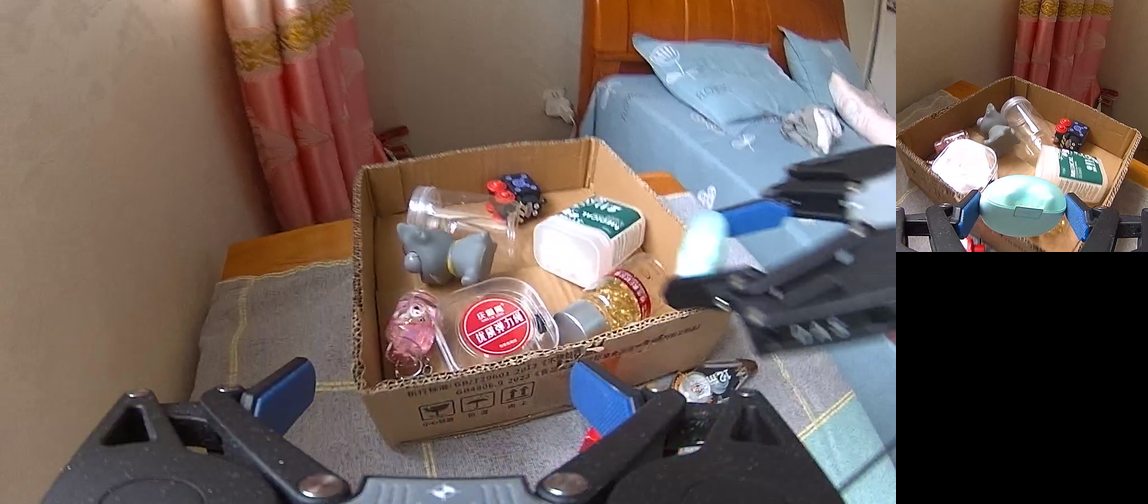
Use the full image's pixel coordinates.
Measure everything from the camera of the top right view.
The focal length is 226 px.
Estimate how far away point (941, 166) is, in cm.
26.0
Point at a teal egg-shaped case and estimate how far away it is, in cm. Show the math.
Location: (1022, 205)
Edge pixels: (980, 205), (1065, 205)
Apparent size = 1065 - 980 = 85 px
True size ≈ 4.9 cm
Depth = focal length * true size / apparent size = 226 * 4.9 / 85 = 13.0 cm
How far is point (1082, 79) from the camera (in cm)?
91.9
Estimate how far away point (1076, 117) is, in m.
0.373
